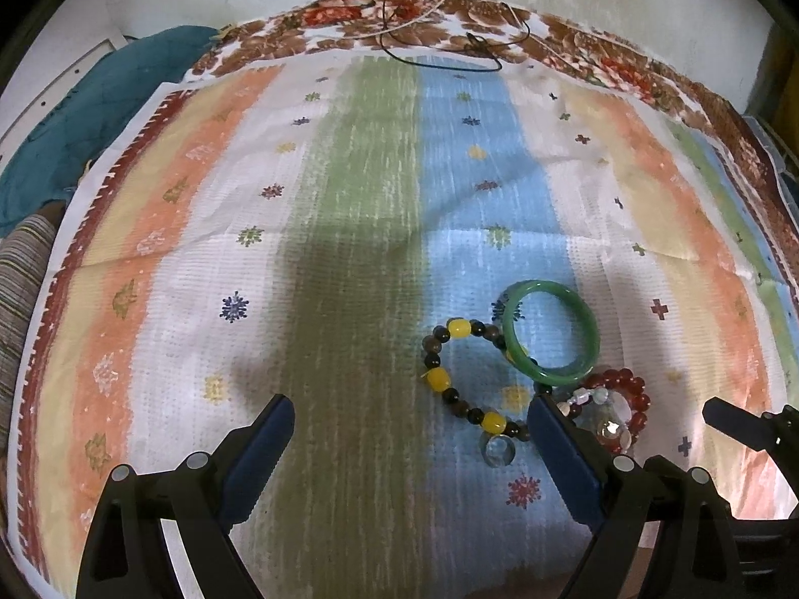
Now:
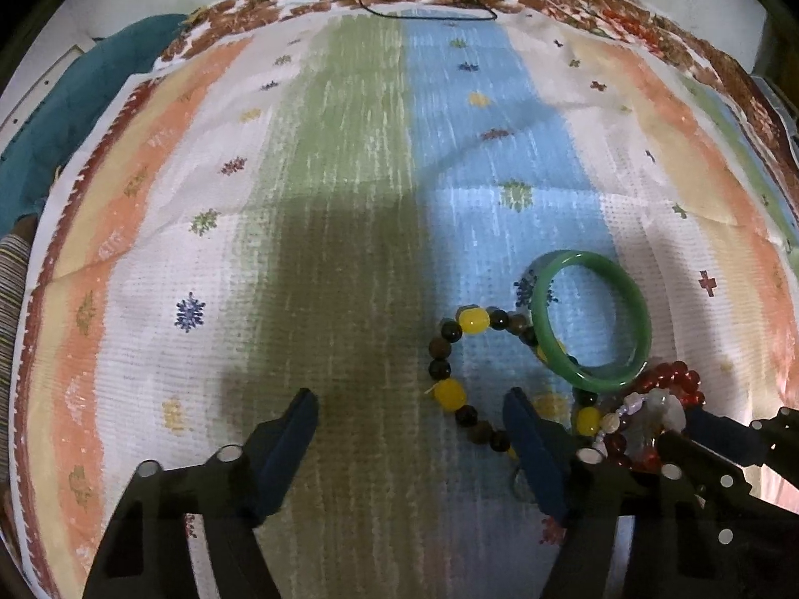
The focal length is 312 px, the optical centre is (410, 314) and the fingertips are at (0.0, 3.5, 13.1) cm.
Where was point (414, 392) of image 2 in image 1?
[413, 376]
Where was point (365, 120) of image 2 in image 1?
[384, 166]
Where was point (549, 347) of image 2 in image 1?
[515, 351]
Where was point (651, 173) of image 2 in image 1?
[617, 217]
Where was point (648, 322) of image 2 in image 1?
[598, 337]
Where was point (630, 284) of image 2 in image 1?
[584, 308]
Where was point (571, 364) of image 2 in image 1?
[532, 365]
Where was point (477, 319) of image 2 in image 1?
[462, 327]
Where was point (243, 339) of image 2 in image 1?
[284, 330]
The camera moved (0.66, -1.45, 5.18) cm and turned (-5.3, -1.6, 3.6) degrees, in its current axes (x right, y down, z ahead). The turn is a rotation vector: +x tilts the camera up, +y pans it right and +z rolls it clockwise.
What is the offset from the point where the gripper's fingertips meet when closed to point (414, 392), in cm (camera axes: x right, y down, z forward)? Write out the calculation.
Same point in image 1: (413, 376)
Lens distortion: small
With the camera's turn undone = (413, 376) rotated by (5.3, 1.6, -3.6) degrees = (425, 346)
Parallax in y = 346 - 392 = -46 px
Pixels from centre = 346 - 314 = 32 px
Depth = (focal length · move down - pixels from centre · move ahead) / parallax = (312 · (-1.45) - 32 · 5.18) / (-46) = (-452.4 - 165.76) / (-46) = -618.16 / (-46) = 13.4 cm
Right of the camera = (x - centre x) · depth / focal length = (414 - 410) · 13.4 / 312 = 0.2 cm
Down from the camera = (y - centre y) · depth / focal length = (392 - 314) · 13.4 / 312 = 3.4 cm
From the fingertips = (right, down, depth) - fingertips = (0.2, 3.4, 13.4) - (0.0, 3.5, 13.1) = (0.2, -0.1, 0.3) cm
Is that point where the fingertips would close? yes
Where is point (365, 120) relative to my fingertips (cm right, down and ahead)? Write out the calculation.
Same point in image 1: (384, 166)
Lens distortion: too large to triangulate
Depth ≈ 19.1 cm
Right of the camera ≈ -3.2 cm
Down from the camera ≈ -13.9 cm
From the fingertips = (right, down, depth) - fingertips = (-3.2, -13.9, 19.1) - (0.0, 3.5, 13.1) = (-3.2, -17.4, 6.0) cm
Is that point where the fingertips would close? no
